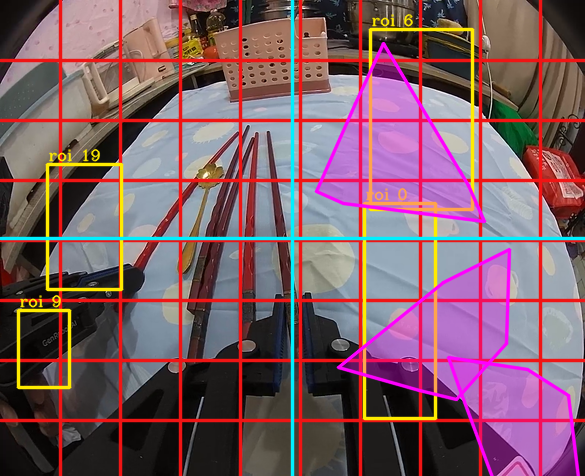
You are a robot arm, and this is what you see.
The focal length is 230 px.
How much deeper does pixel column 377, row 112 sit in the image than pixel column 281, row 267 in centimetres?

11.7

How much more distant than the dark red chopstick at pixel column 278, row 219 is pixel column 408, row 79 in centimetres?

37.4

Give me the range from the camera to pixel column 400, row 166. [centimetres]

18.8

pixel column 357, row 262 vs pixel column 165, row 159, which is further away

pixel column 165, row 159

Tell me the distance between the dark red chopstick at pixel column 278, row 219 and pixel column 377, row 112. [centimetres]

22.7

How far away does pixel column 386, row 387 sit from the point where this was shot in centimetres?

6.2

